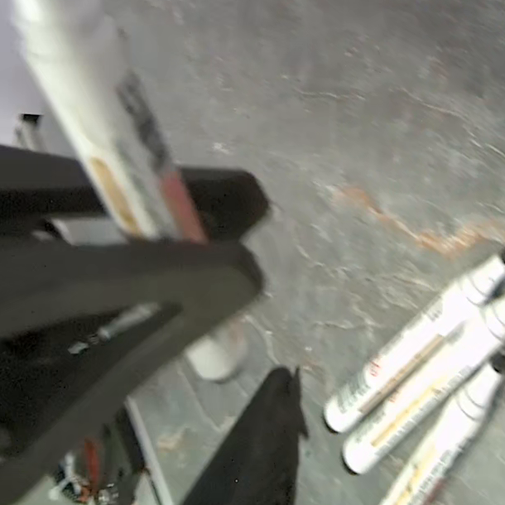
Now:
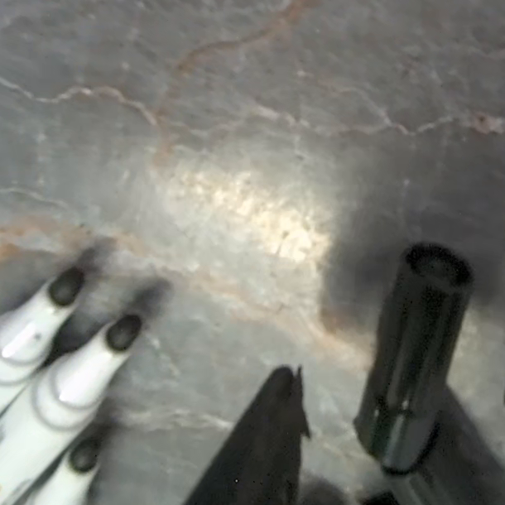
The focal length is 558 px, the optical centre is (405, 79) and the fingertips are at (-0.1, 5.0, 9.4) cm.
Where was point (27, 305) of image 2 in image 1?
[488, 261]
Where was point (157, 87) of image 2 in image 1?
out of view
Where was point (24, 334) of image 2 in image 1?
[486, 276]
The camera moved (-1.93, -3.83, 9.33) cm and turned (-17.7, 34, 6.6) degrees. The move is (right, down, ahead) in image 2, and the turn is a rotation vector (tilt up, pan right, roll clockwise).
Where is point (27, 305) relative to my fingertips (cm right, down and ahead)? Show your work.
In image 1: (488, 261)
Lens distortion: small
Without the rotation = (488, 261) rotated by (17.7, -34, -6.6) degrees = (153, 95)
Parallax in y = 95 − 305 = -210 px
Pixels from centre = 95 − 79 = 16 px
Depth = (focal length × move down − pixels from centre × move ahead) ÷ parallax = (558 × (-3.83) − 16 × 9.33) ÷ (-210) = (-2137.14 − 149.28) ÷ (-210) = -2286.42 ÷ (-210) = 10.9 cm
Right of the camera ≈ -7.4 cm
Down from the camera ≈ 4.1 cm
Offset = (right, down, depth) − fingertips = (-7.4, 4.1, 10.9) − (-0.1, 5.0, 9.4) = (-7.3, -0.9, 1.5) cm
Would closing now pinch that exact spot? no
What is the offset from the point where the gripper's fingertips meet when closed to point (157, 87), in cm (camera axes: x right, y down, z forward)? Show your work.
In image 1: out of view, so can't triangulate
Depth by eye ≈ 10.0 cm
Right of the camera = (x − centre x) × depth ÷ focal length = (157 − 405) × 10.0 ÷ 558 = -4.4 cm
Down from the camera = (y − centre y) × depth ÷ focal length = (87 − 79) × 10.0 ÷ 558 = 0.1 cm
Offset = (right, down, depth) − fingertips = (-4.4, 0.1, 10.0) − (-0.1, 5.0, 9.4) = (-4.3, -4.9, 0.6) cm
Would closing now pinch that exact spot? no
